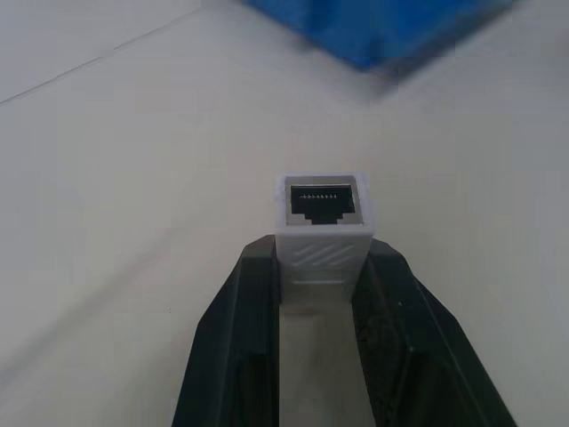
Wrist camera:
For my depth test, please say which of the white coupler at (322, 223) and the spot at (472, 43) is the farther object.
the spot at (472, 43)

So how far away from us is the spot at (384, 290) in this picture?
around 7 cm

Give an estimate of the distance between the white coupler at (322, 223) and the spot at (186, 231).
around 6 cm

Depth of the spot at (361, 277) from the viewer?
around 8 cm

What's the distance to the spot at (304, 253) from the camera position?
around 8 cm

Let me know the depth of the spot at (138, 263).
around 11 cm

